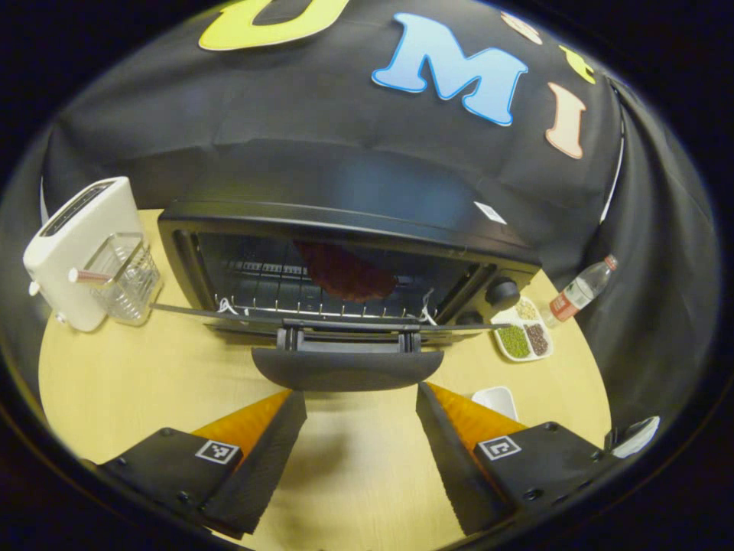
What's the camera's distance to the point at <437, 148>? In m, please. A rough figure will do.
Around 0.36 m

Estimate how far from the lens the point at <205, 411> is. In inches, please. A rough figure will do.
Around 6 in

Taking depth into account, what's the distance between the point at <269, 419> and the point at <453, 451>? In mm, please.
Around 86 mm

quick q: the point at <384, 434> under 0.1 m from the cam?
Nope

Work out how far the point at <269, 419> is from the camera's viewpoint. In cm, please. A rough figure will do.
Around 9 cm

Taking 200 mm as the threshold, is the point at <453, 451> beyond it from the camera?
Nope

